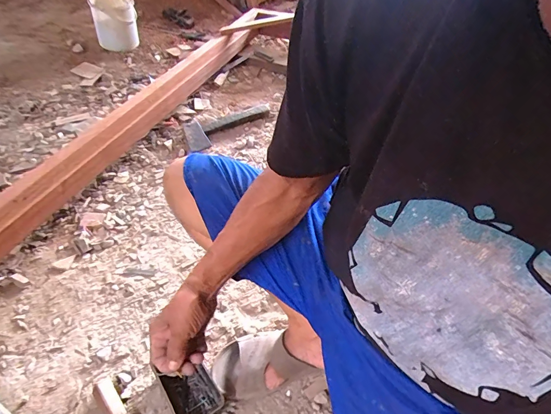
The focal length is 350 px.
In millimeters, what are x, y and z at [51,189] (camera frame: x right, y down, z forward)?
(-560, -43, 866)

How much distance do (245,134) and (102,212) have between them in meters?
0.522

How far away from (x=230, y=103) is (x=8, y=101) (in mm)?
867

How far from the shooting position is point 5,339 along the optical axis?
70.9 centimetres

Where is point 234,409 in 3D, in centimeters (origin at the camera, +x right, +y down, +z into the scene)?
(-7.3, 36.1, 62.0)

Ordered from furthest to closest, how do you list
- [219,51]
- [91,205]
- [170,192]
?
1. [219,51]
2. [91,205]
3. [170,192]

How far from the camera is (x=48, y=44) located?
64.88 inches

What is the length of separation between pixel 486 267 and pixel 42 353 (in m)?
0.802

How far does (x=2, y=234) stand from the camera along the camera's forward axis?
2.633ft

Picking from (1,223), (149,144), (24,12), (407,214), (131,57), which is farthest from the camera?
(24,12)

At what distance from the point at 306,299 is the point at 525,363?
286 mm

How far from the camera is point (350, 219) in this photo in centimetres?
43.8

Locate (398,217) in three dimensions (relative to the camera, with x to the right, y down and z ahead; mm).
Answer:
(93, 8, 262)

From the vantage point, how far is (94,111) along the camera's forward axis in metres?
1.308

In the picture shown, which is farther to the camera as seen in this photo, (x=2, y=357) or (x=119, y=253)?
(x=119, y=253)

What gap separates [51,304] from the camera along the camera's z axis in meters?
0.768

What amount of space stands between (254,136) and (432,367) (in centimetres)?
99.7

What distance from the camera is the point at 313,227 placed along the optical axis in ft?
1.690

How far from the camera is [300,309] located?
503 millimetres

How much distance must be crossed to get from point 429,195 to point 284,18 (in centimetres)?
170.9

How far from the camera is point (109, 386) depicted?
0.635 metres

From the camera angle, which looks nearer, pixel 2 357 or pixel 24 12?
pixel 2 357

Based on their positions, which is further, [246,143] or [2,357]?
[246,143]
